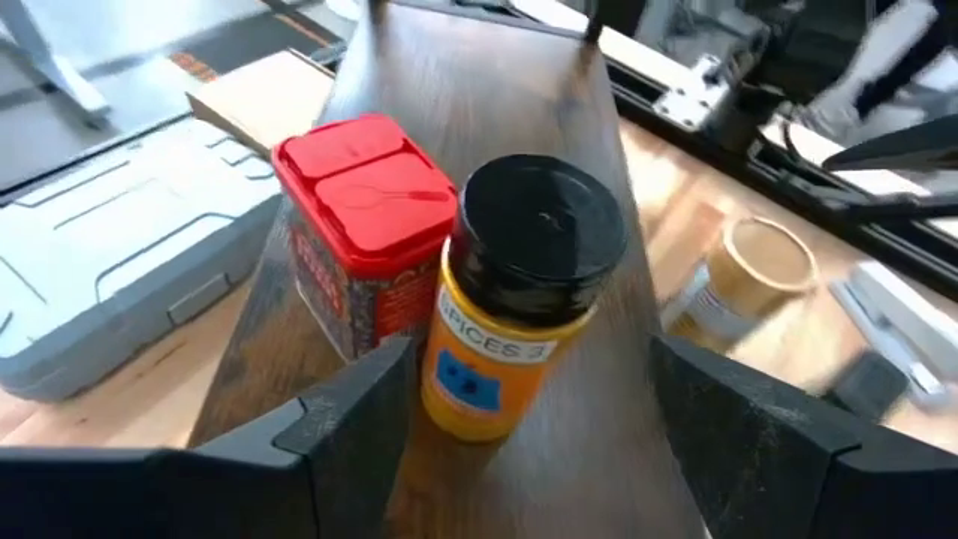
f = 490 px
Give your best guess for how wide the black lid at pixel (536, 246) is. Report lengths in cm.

3.8 centimetres

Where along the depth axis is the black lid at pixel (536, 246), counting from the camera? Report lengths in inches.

4.5 inches

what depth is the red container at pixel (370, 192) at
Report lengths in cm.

15.3 centimetres

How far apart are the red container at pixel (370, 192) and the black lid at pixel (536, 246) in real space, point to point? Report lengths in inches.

2.5 inches

